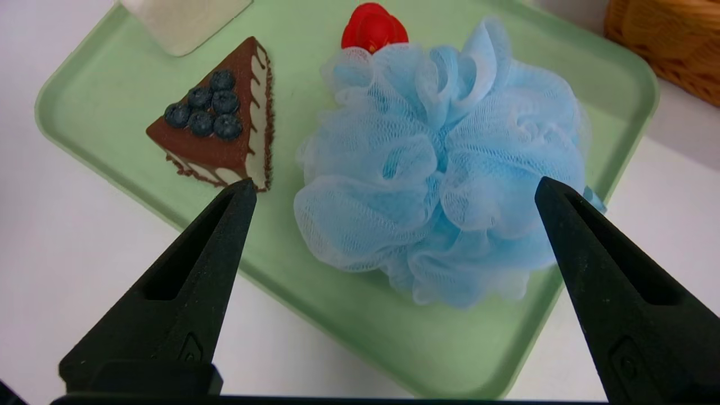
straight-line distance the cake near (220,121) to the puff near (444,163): 135 millimetres
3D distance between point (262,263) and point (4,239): 190 millimetres
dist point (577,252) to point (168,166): 261 millimetres
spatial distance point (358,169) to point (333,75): 63 millimetres
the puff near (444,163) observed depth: 148 millimetres
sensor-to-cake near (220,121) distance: 210 millimetres
